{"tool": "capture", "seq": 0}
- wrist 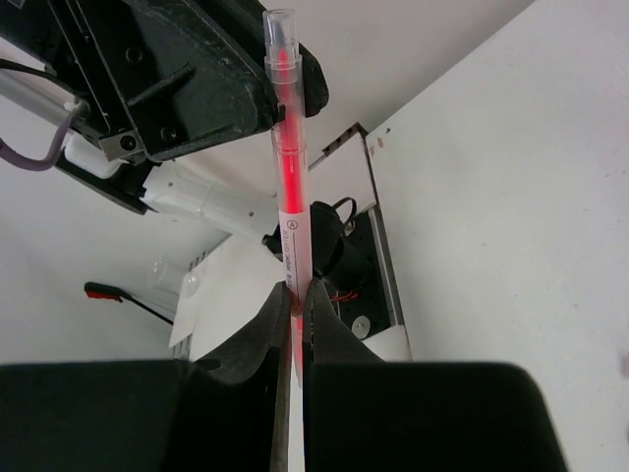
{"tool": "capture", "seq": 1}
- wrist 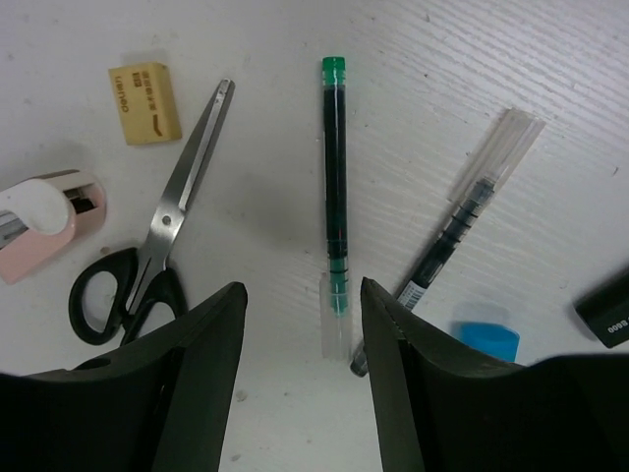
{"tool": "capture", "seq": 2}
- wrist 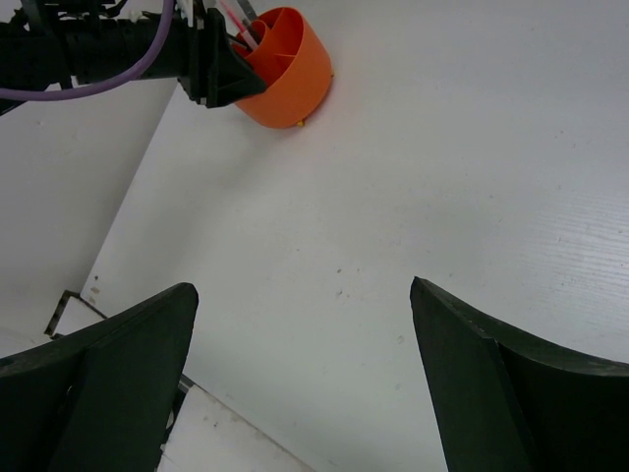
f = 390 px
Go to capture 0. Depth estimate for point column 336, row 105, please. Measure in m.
About 0.703 m.

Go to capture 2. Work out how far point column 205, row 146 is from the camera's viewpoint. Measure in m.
About 0.682 m.

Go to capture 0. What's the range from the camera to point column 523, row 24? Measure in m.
About 0.537 m.

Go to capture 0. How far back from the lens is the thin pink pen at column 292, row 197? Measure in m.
About 0.122 m.

